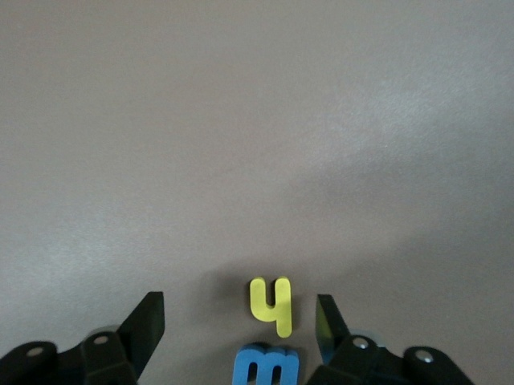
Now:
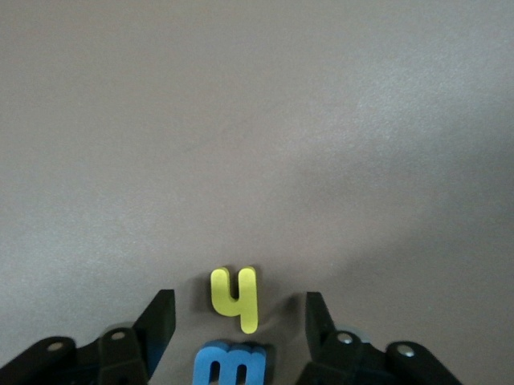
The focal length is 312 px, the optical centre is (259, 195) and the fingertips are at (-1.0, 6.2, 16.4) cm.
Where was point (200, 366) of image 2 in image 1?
[239, 366]
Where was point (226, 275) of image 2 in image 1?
[263, 284]
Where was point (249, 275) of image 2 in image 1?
[284, 284]
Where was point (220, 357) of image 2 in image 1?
[257, 358]
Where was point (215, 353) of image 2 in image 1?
[253, 355]
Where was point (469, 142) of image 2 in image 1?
[472, 152]
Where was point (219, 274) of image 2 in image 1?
[257, 283]
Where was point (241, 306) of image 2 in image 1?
[277, 312]
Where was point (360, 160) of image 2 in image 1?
[367, 172]
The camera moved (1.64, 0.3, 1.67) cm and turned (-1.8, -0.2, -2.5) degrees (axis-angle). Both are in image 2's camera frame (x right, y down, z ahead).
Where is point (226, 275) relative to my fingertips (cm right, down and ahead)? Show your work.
Match in image 1: (263, 284)
Lens distortion: small
Without the rotation = (263, 284) rotated by (1.8, 0.2, 2.5) degrees = (260, 274)
Disparity in x = 260 - 226 = 34 px
Pixels from centre = 260 - 259 = 1 px
Depth = (focal length × move right - pixels from centre × move ahead) / disparity = (312 × 1.64 - 1 × 1.67) / 34 = (511.68 - 1.67) / 34 = 510.01 / 34 = 15.0 cm
Right of the camera = (x - centre x) × depth / focal length = (226 - 259) × 15.0 / 312 = -1.6 cm
Down from the camera = (y - centre y) × depth / focal length = (275 - 195) × 15.0 / 312 = 3.8 cm
From the fingertips = (right, down, depth) - fingertips = (-1.6, 3.8, 15.0) - (-1.0, 6.2, 16.4) = (-0.6, -2.4, -1.4) cm
Would the fingertips close on that exact spot? no
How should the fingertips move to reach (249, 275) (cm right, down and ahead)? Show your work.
Match in image 1: (284, 284)
Lens distortion: small
Without the rotation = (284, 284) rotated by (1.8, 0.2, 2.5) degrees = (281, 275)
Disparity in x = 281 - 249 = 32 px
Pixels from centre = 281 - 259 = 22 px
Depth = (focal length × move right - pixels from centre × move ahead) / disparity = (312 × 1.64 - 22 × 1.67) / 32 = (511.68 - 36.74) / 32 = 474.94 / 32 = 14.8 cm
Right of the camera = (x - centre x) × depth / focal length = (249 - 259) × 14.8 / 312 = -0.5 cm
Down from the camera = (y - centre y) × depth / focal length = (275 - 195) × 14.8 / 312 = 3.8 cm
From the fingertips = (right, down, depth) - fingertips = (-0.5, 3.8, 14.8) - (-1.0, 6.2, 16.4) = (0.5, -2.4, -1.6) cm
Would the fingertips close on that exact spot? no
